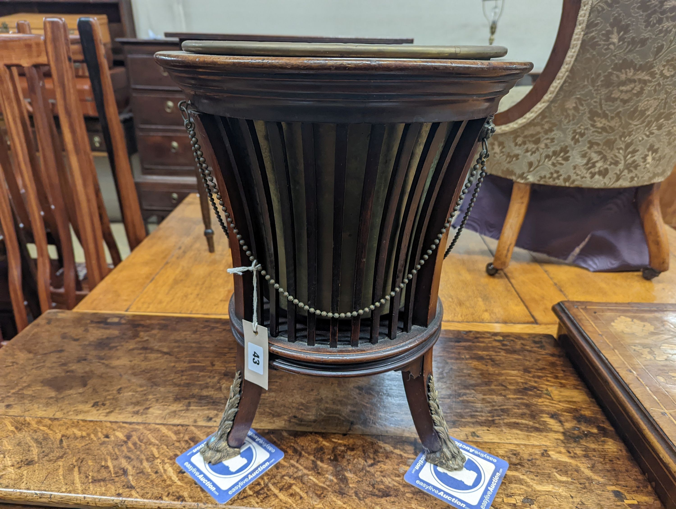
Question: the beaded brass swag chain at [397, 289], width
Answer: The beaded brass swag chain at [397, 289]: about 11.6 inches.

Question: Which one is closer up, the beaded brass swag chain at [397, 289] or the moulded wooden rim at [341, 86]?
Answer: Going with the moulded wooden rim.

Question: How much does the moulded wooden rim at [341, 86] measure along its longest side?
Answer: I'd say 13.0 inches.

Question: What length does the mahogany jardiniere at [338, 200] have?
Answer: I'd say 18.3 inches.

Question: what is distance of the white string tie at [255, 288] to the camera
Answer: 25.9 inches, roughly.

